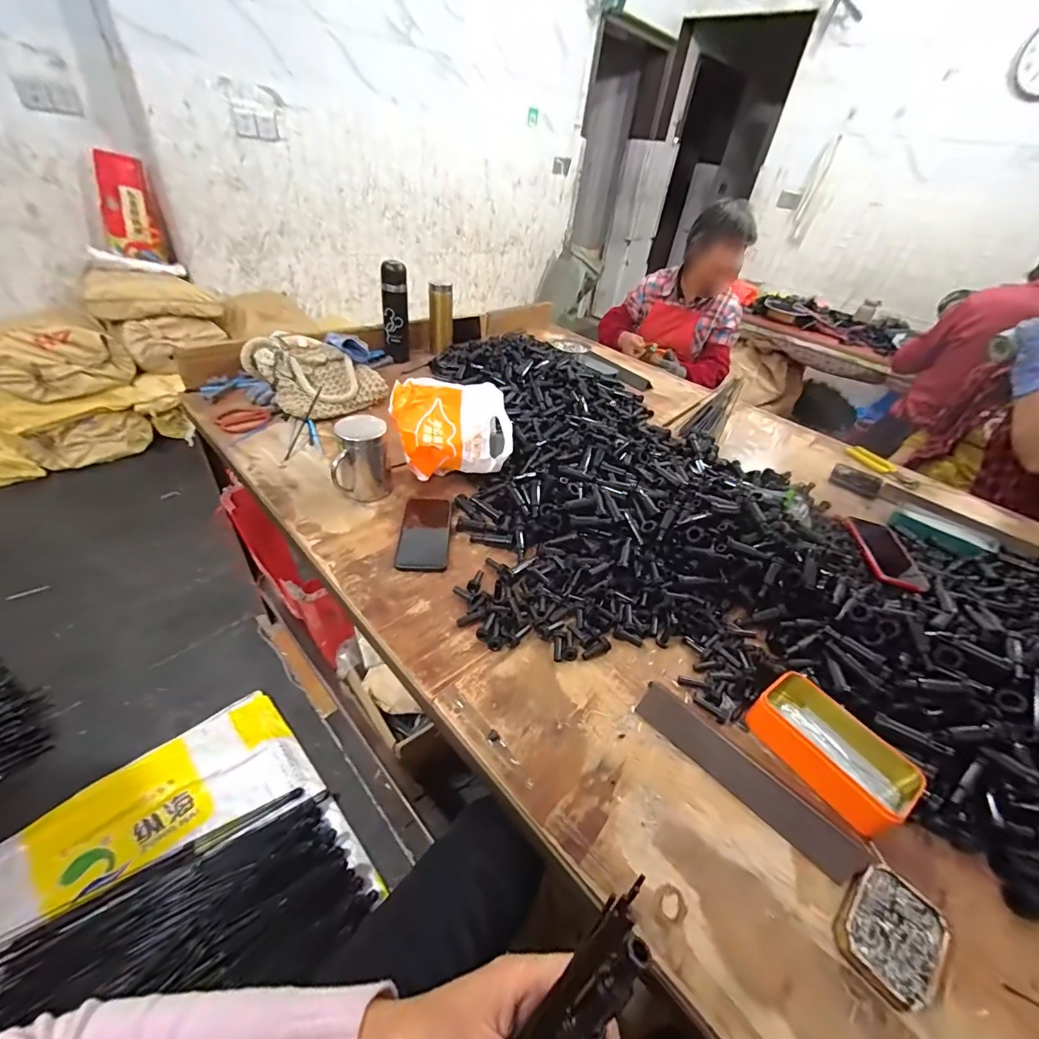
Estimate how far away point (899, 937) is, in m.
0.358
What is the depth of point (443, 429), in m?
0.714
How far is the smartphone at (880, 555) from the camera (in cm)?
72.8
